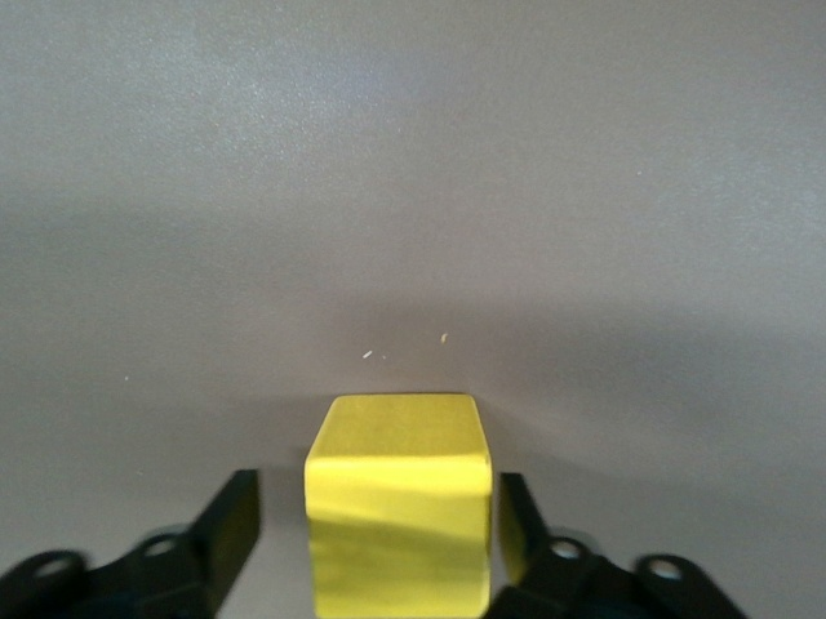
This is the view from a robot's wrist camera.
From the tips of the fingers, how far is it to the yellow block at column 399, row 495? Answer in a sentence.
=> Right now, the yellow block at column 399, row 495 is 4.2 centimetres from the gripper tips.
